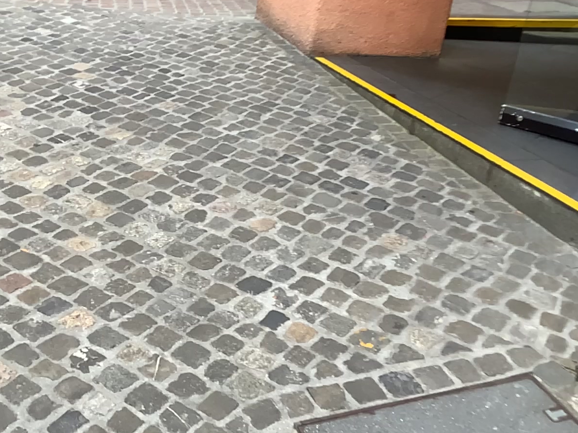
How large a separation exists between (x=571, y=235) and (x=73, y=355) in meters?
1.90

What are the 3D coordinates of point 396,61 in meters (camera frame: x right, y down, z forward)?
(0.67, -0.97, 4.88)

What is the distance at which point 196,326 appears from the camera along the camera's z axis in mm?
2294

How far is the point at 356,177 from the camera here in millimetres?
3291

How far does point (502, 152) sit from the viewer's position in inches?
131

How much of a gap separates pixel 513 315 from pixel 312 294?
627 mm

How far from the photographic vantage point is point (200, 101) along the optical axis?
3.93 meters

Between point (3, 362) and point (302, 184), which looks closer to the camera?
point (3, 362)

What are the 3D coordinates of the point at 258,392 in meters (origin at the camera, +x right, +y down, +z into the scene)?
(-0.08, 0.47, 2.07)

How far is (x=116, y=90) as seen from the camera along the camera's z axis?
3.96 meters

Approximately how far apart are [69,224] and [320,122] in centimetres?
148

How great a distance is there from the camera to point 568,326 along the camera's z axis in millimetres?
2469

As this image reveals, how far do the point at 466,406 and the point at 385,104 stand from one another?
7.21ft

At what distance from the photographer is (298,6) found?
4791 mm

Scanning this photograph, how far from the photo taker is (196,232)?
2794mm

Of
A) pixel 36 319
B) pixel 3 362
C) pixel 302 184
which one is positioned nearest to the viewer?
pixel 3 362

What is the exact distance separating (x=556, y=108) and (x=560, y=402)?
7.34 feet

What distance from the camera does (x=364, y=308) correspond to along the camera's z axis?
2.46m

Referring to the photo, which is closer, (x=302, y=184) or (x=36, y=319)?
(x=36, y=319)

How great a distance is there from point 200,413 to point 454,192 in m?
1.68

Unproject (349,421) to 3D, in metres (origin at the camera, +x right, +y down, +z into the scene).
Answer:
(0.15, 0.52, 2.01)

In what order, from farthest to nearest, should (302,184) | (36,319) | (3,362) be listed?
1. (302,184)
2. (36,319)
3. (3,362)
